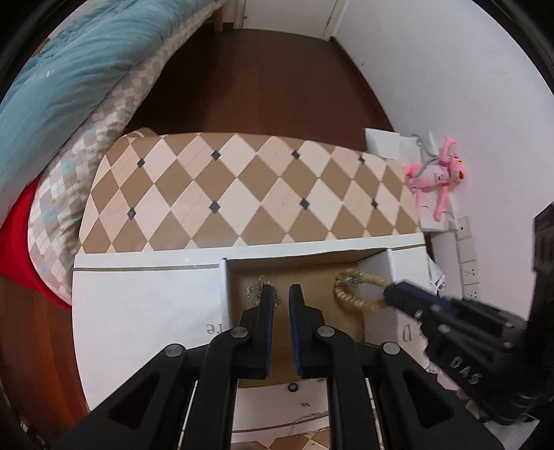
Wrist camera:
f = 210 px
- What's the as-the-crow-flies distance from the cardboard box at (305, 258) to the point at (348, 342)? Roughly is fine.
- 14 centimetres.
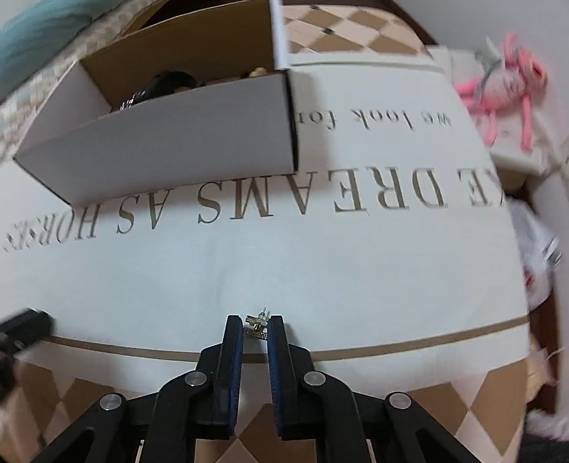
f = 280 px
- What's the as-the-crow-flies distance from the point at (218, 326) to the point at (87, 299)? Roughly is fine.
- 9 centimetres.
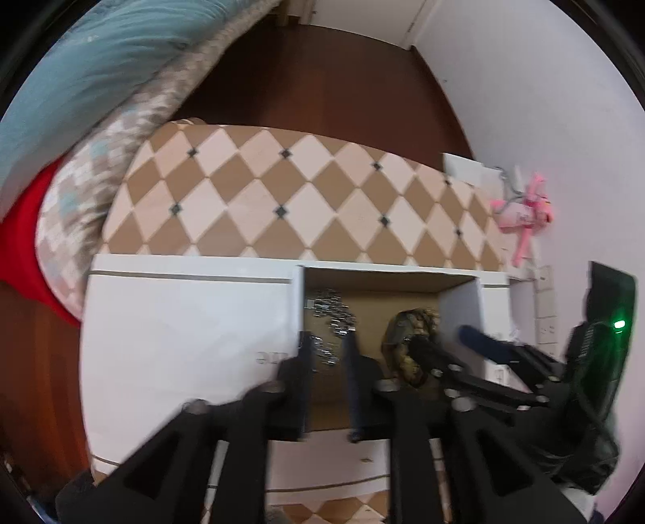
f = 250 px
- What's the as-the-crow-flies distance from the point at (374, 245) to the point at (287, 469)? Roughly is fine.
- 26 centimetres.
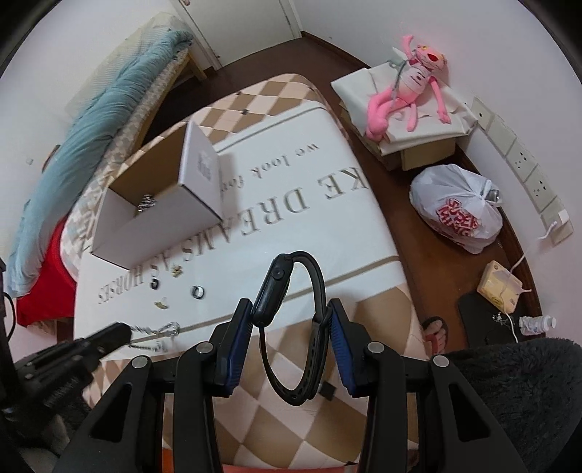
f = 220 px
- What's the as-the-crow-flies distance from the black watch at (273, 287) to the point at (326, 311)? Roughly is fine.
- 3 centimetres.
